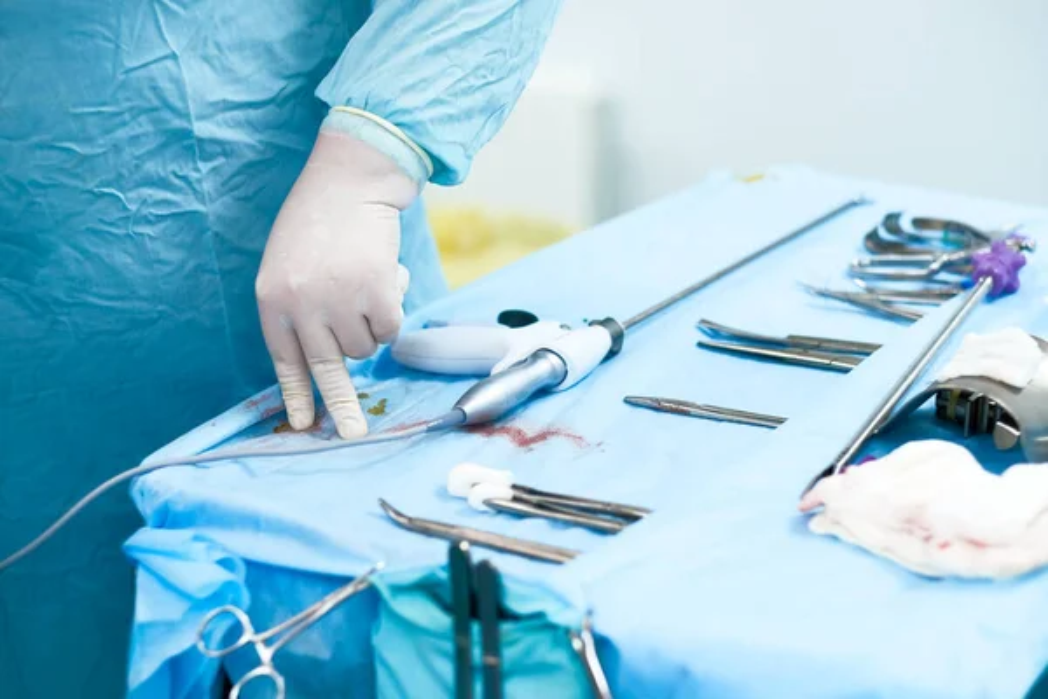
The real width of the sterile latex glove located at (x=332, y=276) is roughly 0.3 feet.
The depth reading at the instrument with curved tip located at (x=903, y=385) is 4.0 feet.
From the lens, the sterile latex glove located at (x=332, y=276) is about 4.1 feet away.
